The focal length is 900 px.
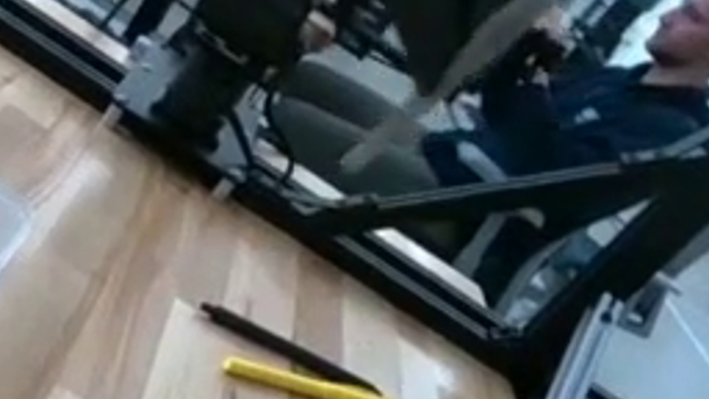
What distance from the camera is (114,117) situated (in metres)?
0.712

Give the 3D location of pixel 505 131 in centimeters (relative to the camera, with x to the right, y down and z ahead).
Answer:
(31.1, -13.9, 207.8)

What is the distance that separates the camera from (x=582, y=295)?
795 mm

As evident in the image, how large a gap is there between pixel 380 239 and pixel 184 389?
0.362 metres

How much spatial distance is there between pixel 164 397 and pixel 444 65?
24.4cm

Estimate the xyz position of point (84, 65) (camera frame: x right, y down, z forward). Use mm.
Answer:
(-222, -111, 728)

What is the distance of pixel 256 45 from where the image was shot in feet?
2.302

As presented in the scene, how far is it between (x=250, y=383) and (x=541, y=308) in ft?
1.147

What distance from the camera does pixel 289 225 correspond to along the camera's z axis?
764 mm

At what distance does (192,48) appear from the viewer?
0.735m

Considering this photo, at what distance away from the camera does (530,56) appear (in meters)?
1.978

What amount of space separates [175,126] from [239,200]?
8.1cm

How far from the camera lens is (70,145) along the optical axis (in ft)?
2.086

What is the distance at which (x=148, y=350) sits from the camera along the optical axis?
1.608 ft

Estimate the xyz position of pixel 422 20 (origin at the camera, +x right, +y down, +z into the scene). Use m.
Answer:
(0.021, -0.059, 0.321)

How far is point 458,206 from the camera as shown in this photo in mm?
759
